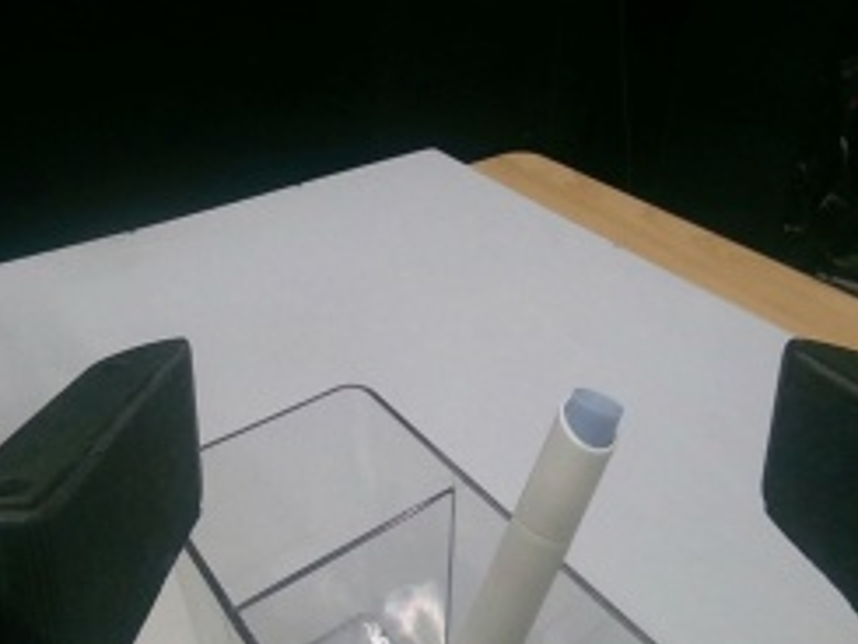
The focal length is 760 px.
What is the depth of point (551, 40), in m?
1.14
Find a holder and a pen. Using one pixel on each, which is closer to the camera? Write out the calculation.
Holder: at (309, 610), depth ≈ 17.8 cm
Pen: at (537, 558), depth ≈ 15.3 cm
Depths: 15.3 < 17.8
Closer to the camera: pen
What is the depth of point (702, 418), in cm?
35.4
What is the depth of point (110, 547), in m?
0.07
